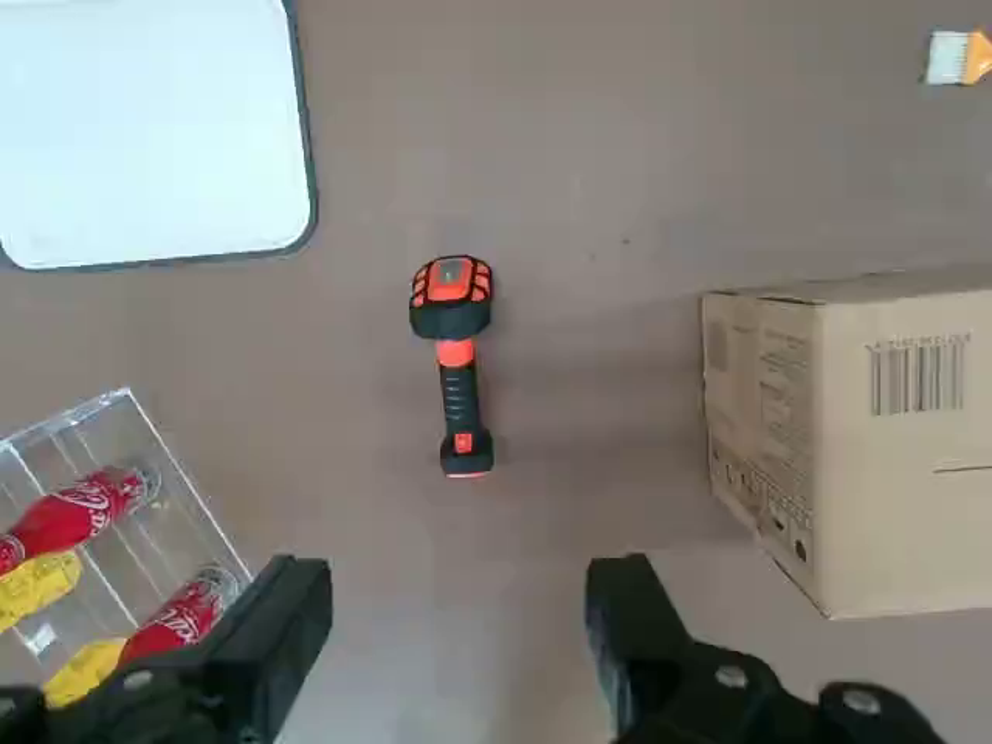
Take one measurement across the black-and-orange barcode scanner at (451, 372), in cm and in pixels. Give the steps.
Real size ≈ 19.7 cm
Edge pixels: (450, 256), (452, 476)
Size in pixels = √((452 - 450)² + (476 - 256)²) = 220 px
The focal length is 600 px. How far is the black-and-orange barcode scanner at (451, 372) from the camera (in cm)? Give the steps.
Depth = focal length × real size / size in pixels = 600 × 19.7 / 220 = 53.7 cm
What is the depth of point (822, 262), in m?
0.567
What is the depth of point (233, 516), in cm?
62.8
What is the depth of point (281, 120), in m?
0.553
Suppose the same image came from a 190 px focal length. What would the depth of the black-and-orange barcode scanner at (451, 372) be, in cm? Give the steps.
Depth = focal length × real size / size in pixels = 190 × 19.7 / 220 = 17.0 cm
